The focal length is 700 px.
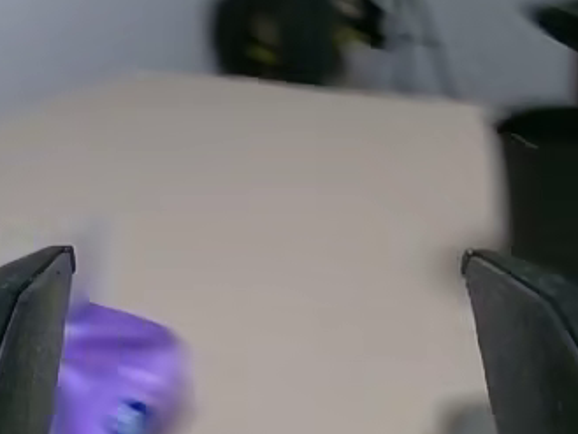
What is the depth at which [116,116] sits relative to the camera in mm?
947

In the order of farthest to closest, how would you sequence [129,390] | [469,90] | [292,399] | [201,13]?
1. [469,90]
2. [201,13]
3. [292,399]
4. [129,390]

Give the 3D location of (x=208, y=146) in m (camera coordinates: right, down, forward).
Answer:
(-0.093, -0.081, 0.781)

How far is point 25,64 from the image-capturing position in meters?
1.48

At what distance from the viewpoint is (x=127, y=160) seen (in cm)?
76.2

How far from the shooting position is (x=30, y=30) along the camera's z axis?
1.48 m

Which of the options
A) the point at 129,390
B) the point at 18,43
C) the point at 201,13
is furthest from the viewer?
the point at 201,13

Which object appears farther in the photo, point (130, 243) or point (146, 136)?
point (146, 136)

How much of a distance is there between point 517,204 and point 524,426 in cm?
30.9

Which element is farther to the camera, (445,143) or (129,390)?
(445,143)

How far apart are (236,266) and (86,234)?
0.507ft

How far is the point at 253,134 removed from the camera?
80.7cm

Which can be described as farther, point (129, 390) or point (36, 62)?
point (36, 62)

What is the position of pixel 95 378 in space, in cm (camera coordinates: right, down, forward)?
(-8.9, 7.4, 31.2)

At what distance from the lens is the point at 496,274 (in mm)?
107

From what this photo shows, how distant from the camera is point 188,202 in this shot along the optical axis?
2.079ft

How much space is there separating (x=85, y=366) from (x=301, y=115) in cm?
59.4

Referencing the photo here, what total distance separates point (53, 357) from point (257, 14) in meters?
1.69

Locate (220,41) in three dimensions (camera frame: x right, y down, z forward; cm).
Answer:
(-18.5, -47.1, 181.6)

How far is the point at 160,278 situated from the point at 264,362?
5.36 inches

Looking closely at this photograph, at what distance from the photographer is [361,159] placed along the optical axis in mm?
701

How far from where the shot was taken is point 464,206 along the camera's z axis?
0.58 metres

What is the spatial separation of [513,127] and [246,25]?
1415mm
